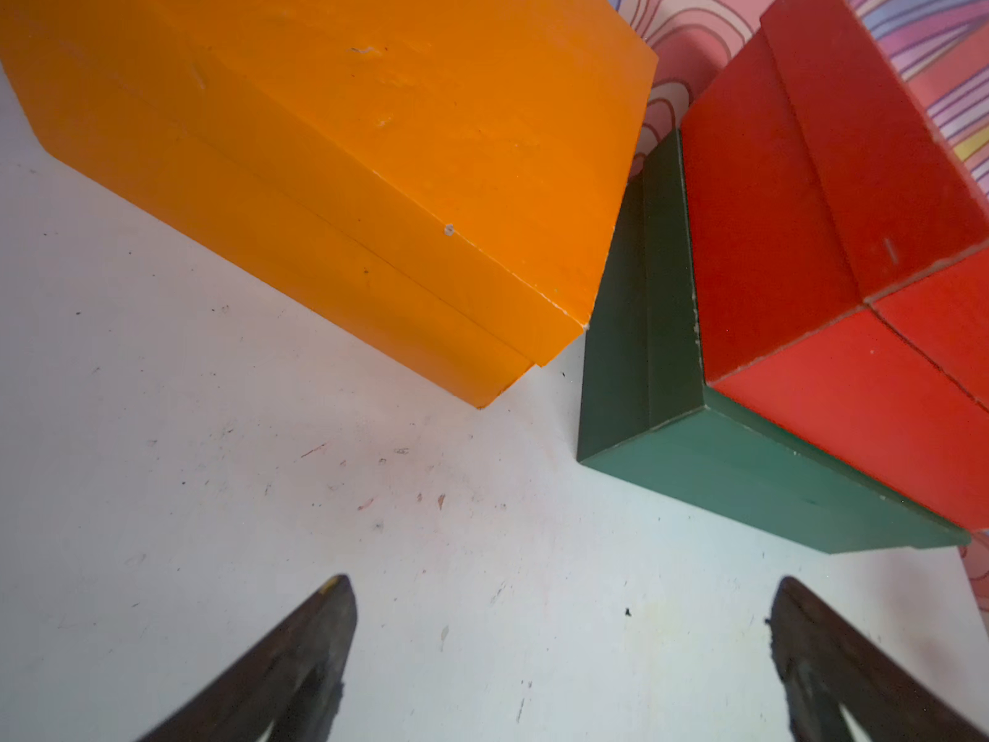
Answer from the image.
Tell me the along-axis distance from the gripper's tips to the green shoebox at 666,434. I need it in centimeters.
13.6cm
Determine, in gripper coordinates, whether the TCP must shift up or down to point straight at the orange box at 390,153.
Up
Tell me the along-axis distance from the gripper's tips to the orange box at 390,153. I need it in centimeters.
12.0cm
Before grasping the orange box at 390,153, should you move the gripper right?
No
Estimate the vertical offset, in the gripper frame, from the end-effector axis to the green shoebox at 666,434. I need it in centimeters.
Down by 5.4cm
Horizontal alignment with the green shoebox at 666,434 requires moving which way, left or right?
Right
